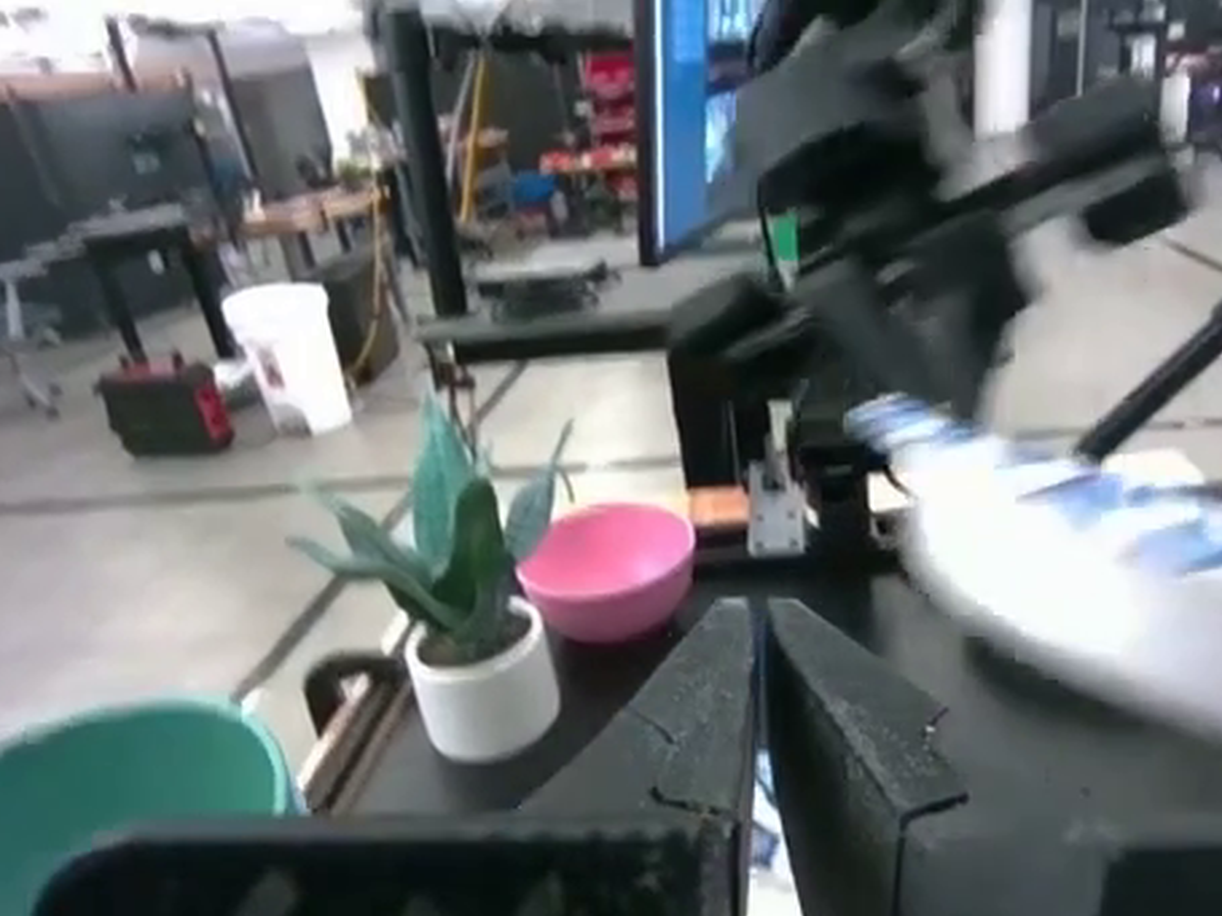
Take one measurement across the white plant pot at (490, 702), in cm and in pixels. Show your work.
True size ≈ 9.3 cm
Opposite edges: (421, 707), (551, 664)
Apparent size = sqrt((551 - 421)^2 + (707 - 664)^2) = 137 px
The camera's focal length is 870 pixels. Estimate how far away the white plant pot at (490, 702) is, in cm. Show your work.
Depth = focal length * true size / apparent size = 870 * 9.3 / 137 = 59.1 cm
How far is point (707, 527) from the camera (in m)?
0.84
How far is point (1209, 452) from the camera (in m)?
2.69
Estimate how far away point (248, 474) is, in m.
3.57
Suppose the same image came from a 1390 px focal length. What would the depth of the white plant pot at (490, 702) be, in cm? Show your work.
Depth = focal length * true size / apparent size = 1390 * 9.3 / 137 = 94.4 cm
